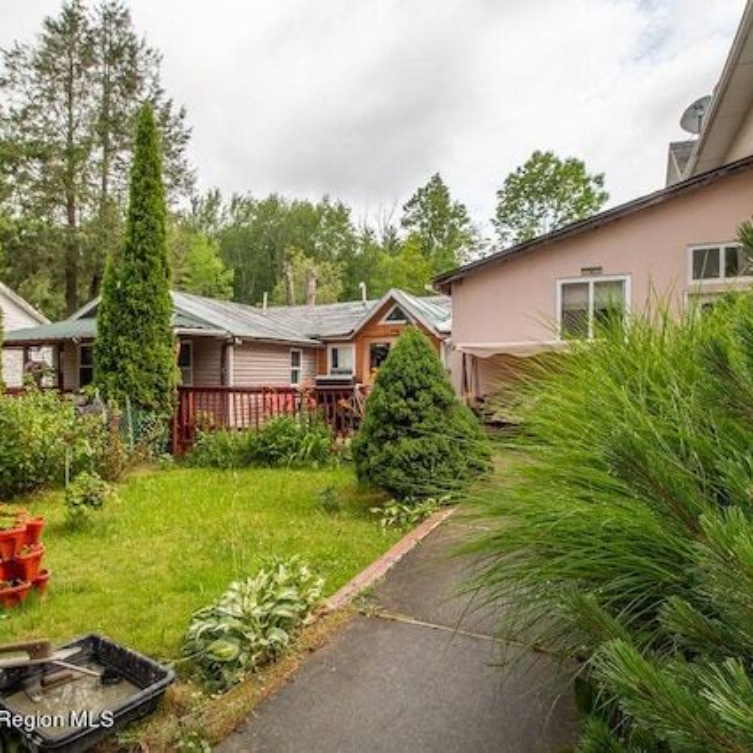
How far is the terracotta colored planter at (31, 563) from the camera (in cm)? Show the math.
Endpoints: (29, 549), (29, 582)
Real size: about 22.2 cm
Apparent size = 582 - 549 = 33 px
Focal length: about 520 px
Depth = focal length * real size / apparent size = 520 * 22.2 / 33 = 349.8 cm
